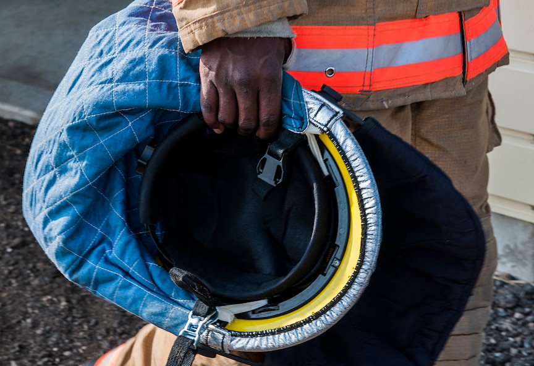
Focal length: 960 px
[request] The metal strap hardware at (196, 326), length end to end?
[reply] roughly 46 millimetres
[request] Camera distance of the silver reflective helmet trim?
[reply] roughly 1027 millimetres
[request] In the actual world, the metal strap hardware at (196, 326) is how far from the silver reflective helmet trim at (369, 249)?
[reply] roughly 215 millimetres
